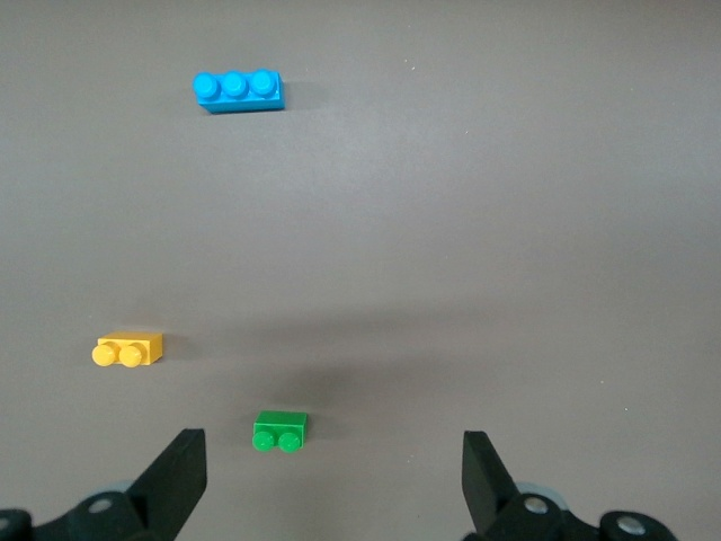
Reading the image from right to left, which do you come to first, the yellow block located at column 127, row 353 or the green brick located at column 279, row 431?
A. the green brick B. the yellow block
A
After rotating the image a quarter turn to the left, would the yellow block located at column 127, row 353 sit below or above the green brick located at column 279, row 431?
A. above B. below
B
